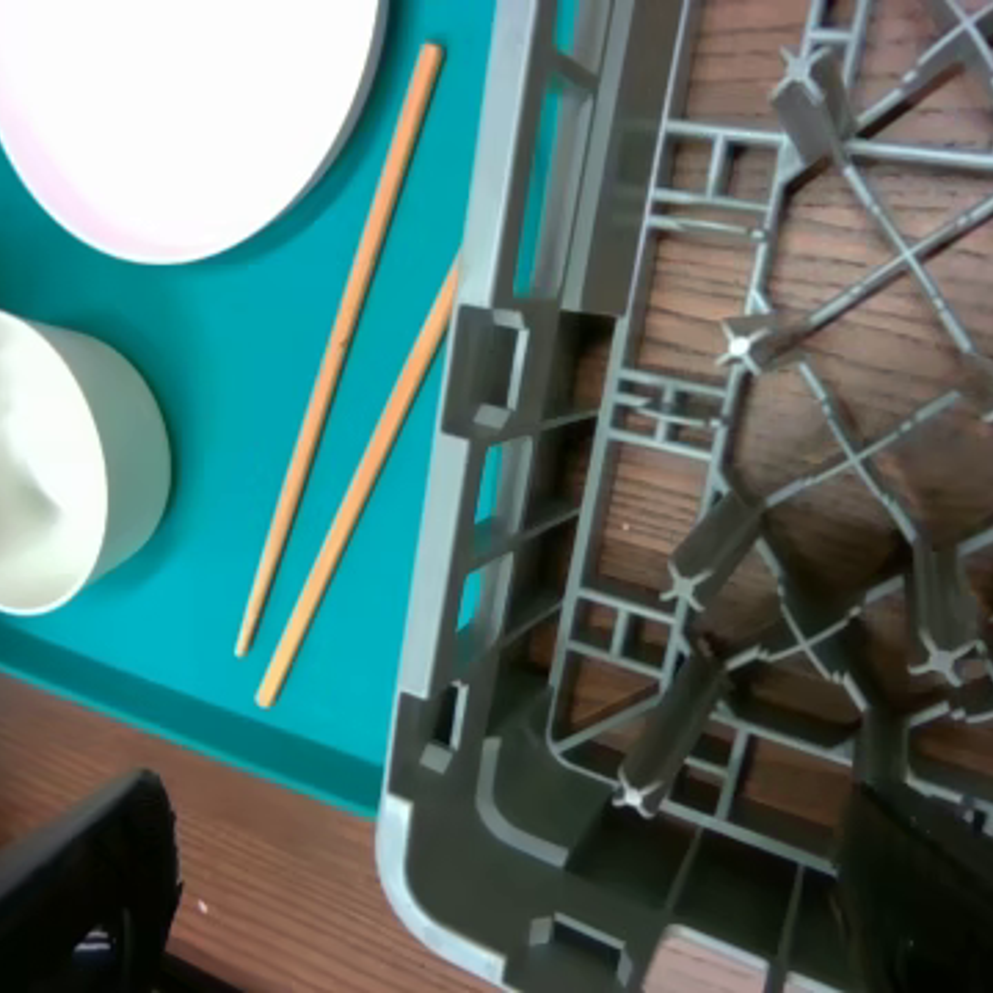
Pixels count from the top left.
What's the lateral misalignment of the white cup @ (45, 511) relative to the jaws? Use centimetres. left 20.3 centimetres
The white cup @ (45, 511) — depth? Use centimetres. approximately 39.1 centimetres
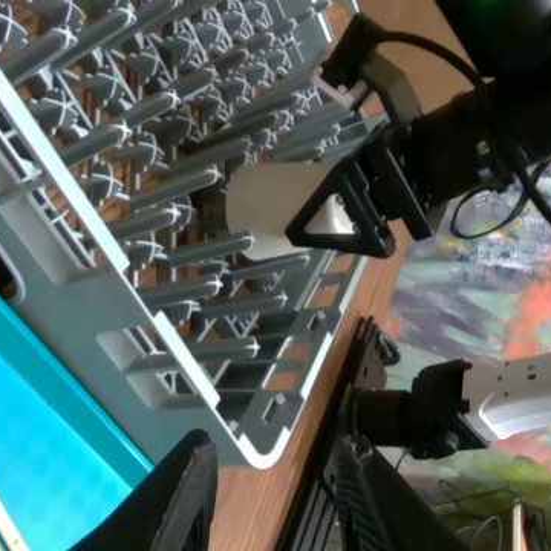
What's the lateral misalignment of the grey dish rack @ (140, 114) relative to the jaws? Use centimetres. left 8.9 centimetres
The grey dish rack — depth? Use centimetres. approximately 32.0 centimetres
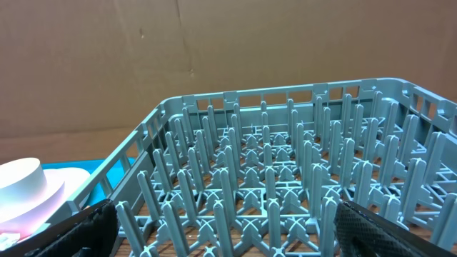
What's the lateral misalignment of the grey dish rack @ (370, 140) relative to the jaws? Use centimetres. right 21.9 centimetres
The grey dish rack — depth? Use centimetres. approximately 35.4 centimetres
